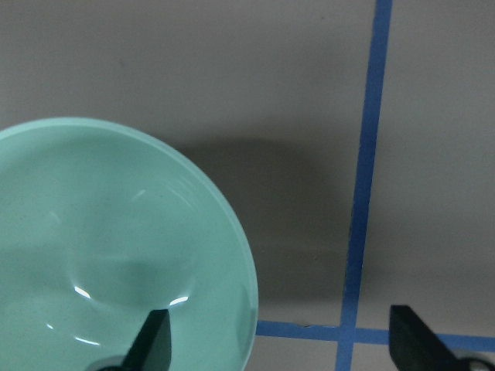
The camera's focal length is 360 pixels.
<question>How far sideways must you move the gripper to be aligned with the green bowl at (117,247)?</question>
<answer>8.8cm to the left</answer>
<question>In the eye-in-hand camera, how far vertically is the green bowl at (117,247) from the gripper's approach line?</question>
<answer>1.8cm up</answer>
